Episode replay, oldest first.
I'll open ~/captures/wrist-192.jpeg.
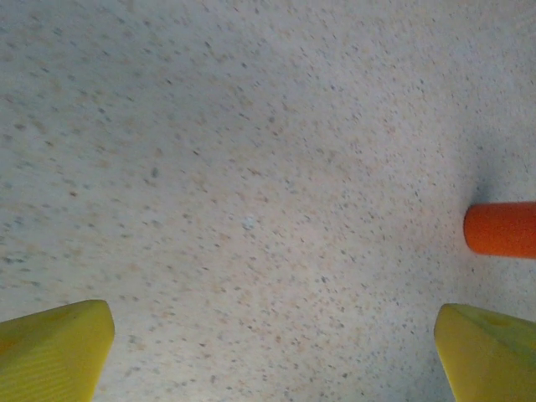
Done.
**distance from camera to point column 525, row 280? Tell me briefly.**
Looks like 37.6 centimeters.

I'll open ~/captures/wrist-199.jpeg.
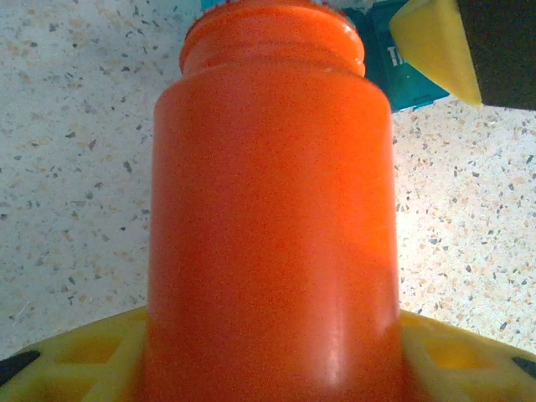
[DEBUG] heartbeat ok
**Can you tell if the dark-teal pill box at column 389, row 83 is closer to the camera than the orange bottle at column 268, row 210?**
No.

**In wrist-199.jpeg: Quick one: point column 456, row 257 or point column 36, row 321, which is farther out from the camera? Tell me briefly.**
Probably point column 456, row 257.

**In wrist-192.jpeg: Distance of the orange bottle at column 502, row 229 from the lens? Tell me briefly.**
29.0 centimeters from the camera.

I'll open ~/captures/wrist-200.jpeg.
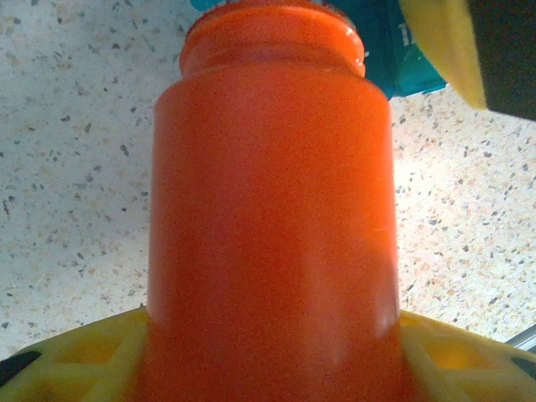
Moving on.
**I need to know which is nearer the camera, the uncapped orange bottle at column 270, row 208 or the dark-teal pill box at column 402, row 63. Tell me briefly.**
Should be the uncapped orange bottle.

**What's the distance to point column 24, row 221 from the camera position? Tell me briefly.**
The camera is 12.1 centimeters from point column 24, row 221.

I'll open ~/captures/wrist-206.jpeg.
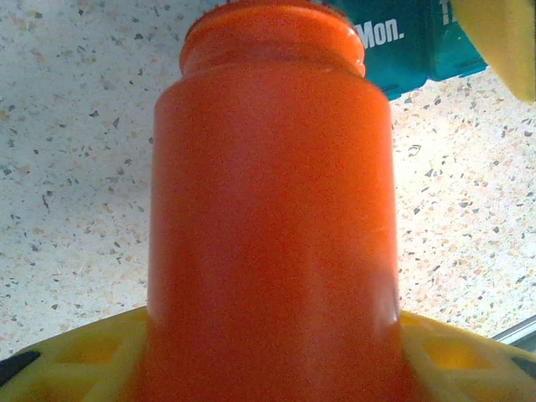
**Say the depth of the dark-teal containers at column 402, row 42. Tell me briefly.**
I'd say 9.8 centimeters.

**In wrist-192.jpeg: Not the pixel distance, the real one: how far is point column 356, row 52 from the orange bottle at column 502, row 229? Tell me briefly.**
I get 20.3 centimeters.

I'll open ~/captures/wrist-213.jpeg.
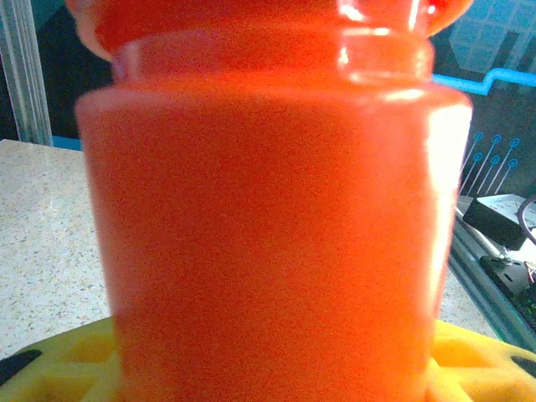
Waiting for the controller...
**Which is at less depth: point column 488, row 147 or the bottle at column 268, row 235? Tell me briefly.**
The bottle at column 268, row 235, by the look of it.

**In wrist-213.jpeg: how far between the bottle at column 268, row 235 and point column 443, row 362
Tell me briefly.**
About 4.9 centimeters apart.

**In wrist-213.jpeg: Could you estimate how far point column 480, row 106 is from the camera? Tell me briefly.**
57.5 centimeters.

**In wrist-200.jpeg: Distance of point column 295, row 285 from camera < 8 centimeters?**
Yes.

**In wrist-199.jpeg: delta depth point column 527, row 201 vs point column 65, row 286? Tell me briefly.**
My estimate is 4.5 centimeters.

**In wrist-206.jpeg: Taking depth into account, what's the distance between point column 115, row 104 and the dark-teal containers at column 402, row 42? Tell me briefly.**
9.7 centimeters or so.

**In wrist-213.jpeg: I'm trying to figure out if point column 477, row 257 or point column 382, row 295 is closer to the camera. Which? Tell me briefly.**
That would be point column 382, row 295.

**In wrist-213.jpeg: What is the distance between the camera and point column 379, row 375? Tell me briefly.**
I'd estimate 5.3 centimeters.

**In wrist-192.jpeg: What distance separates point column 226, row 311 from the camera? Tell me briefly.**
Somewhere near 19.8 centimeters.

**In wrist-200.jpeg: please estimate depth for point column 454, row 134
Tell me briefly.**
Point column 454, row 134 sits about 14.2 centimeters away.

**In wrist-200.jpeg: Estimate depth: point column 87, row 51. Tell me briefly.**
The depth is 11.1 centimeters.

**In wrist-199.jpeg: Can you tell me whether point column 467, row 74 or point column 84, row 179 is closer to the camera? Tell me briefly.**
The nearer one is point column 467, row 74.

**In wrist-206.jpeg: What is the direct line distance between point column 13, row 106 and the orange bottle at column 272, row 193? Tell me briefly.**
The distance is about 10.9 centimeters.

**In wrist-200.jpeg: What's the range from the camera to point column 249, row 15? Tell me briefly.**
Looks like 6.0 centimeters.

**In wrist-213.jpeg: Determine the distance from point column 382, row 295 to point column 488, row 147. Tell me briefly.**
About 69.7 centimeters.

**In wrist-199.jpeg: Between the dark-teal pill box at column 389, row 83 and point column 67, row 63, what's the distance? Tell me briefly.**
I get 11.7 centimeters.

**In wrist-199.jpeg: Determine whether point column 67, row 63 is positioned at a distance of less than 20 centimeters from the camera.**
Yes.

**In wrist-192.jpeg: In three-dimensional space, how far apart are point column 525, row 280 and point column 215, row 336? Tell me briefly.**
That's roughly 37.8 centimeters.

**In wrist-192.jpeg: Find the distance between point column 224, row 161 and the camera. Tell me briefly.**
About 20.2 centimeters from the camera.

